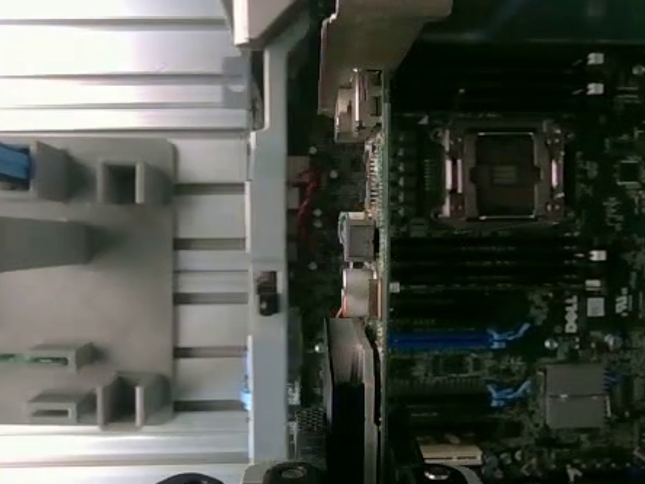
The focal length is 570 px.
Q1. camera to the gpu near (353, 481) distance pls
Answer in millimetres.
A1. 130 mm.

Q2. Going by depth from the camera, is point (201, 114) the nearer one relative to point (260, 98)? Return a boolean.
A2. false

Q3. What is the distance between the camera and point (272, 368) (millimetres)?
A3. Somewhere near 253 mm.

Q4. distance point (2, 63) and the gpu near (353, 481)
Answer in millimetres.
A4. roughly 419 mm

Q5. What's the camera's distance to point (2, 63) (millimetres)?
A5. 418 mm, roughly.

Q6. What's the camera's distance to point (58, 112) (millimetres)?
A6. Roughly 419 mm.

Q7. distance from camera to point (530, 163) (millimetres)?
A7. Depth: 402 mm.

